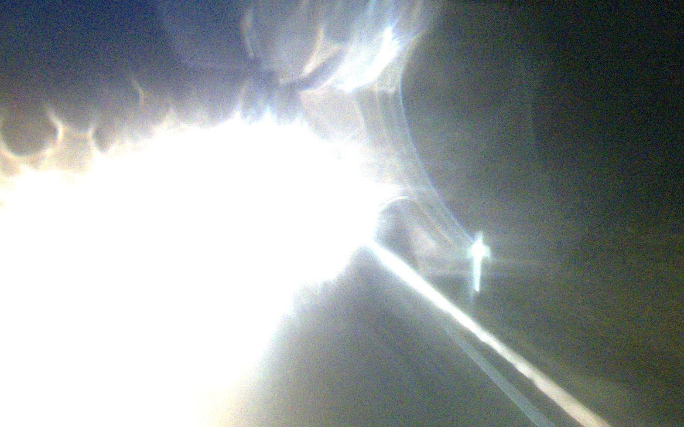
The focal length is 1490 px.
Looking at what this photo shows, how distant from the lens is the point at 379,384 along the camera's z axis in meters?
12.5

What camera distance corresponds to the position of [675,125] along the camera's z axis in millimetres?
25202

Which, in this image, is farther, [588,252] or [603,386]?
[588,252]

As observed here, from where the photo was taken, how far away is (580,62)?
4077 centimetres

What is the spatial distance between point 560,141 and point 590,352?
26.7m

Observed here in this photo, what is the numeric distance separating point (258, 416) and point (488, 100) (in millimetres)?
48826

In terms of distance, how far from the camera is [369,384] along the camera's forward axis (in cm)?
1216

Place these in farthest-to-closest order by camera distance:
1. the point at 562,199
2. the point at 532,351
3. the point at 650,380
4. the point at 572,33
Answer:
the point at 572,33, the point at 562,199, the point at 532,351, the point at 650,380

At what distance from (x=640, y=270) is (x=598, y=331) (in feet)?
15.3

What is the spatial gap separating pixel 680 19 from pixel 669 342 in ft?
43.4

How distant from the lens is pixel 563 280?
24.6 meters

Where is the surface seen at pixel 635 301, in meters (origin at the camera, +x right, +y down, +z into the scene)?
(3.67, 1.09, 18.68)

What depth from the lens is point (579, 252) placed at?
2924cm

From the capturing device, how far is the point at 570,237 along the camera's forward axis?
32.9 metres

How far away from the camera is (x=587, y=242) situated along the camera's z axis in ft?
97.8

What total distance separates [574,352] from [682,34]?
1378cm

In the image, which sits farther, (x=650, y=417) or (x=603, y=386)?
(x=603, y=386)

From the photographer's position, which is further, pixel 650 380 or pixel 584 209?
pixel 584 209

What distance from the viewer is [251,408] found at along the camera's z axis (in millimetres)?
10522

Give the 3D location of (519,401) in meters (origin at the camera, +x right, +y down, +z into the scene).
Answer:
(1.37, 1.44, 11.49)

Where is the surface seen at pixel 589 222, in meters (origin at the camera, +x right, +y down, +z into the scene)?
(5.56, 0.21, 33.56)

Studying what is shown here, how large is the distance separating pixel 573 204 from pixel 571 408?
2634cm

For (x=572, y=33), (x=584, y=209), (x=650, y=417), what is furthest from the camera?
(x=572, y=33)
